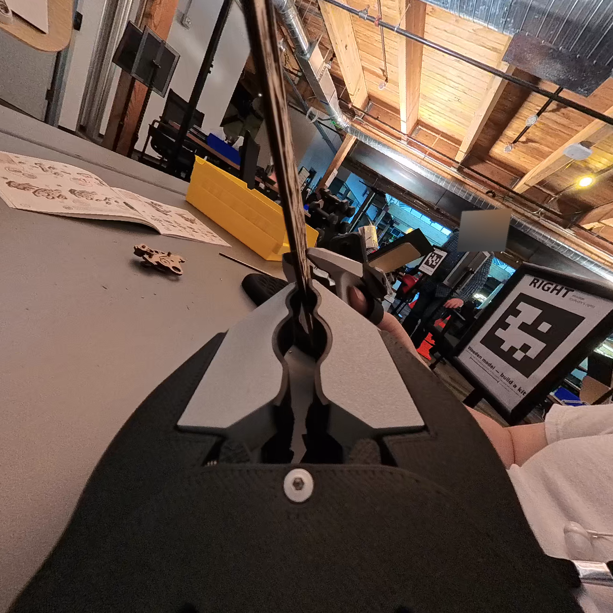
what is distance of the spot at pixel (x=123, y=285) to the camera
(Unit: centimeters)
23.3
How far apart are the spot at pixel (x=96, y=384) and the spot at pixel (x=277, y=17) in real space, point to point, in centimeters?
614.2
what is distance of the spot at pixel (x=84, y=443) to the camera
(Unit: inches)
4.8
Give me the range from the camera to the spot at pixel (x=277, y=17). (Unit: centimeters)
412.0
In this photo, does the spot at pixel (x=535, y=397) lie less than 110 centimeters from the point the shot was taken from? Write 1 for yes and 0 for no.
1
